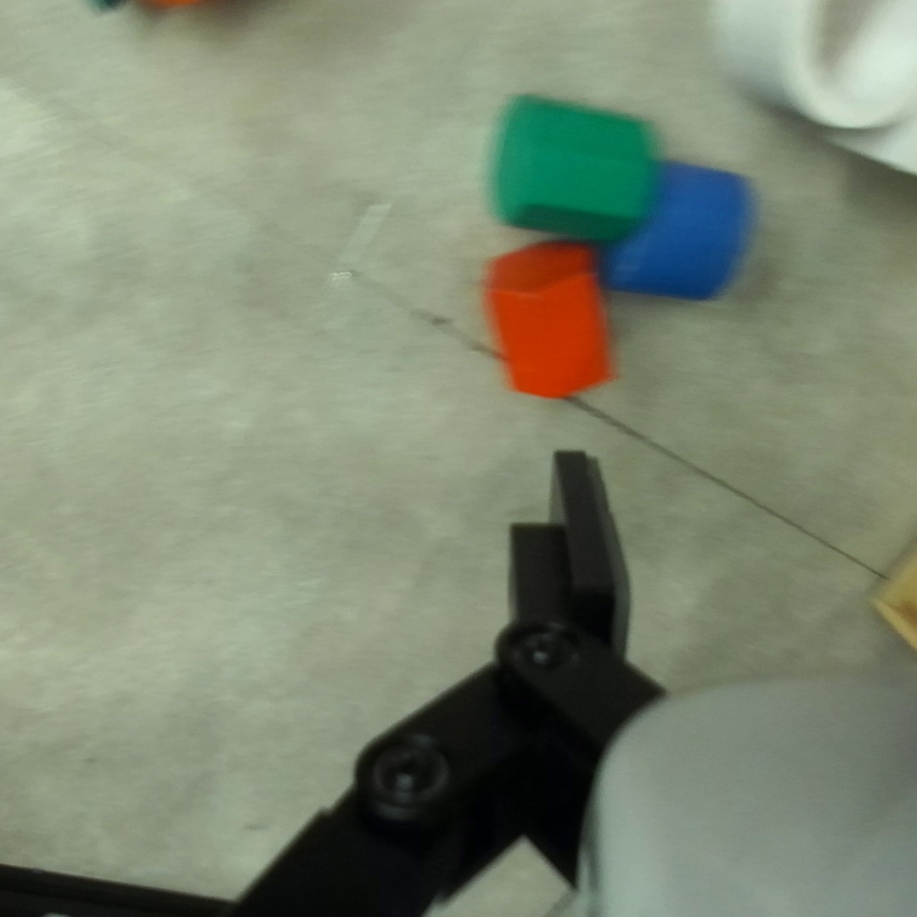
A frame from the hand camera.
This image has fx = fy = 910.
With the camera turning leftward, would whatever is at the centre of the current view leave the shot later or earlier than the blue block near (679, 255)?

Later

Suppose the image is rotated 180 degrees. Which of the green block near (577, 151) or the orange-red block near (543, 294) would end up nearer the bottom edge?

The green block

